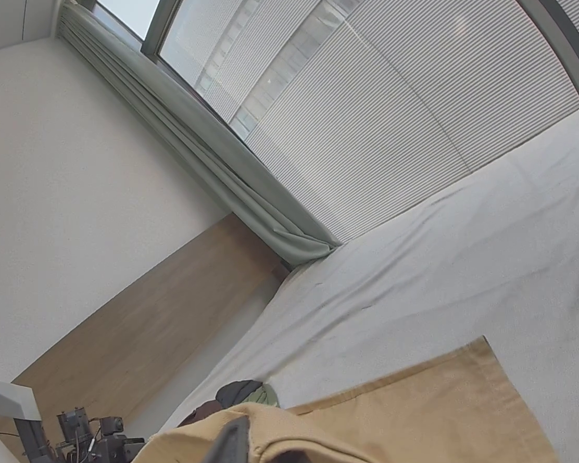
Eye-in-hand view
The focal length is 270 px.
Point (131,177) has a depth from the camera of 123cm.
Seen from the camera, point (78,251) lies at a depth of 91cm.
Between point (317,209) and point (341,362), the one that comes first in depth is point (341,362).
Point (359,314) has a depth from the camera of 62cm.
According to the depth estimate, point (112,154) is 122cm from the camera.
